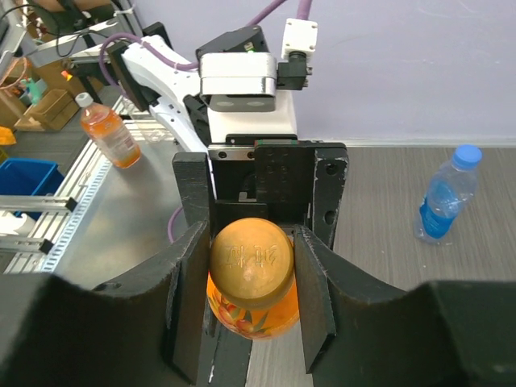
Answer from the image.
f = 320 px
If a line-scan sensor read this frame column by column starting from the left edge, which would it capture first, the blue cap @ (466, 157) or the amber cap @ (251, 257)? The amber cap.
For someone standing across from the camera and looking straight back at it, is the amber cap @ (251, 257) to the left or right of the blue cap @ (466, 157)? Right.
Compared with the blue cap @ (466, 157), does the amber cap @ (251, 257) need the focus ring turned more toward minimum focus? Yes.
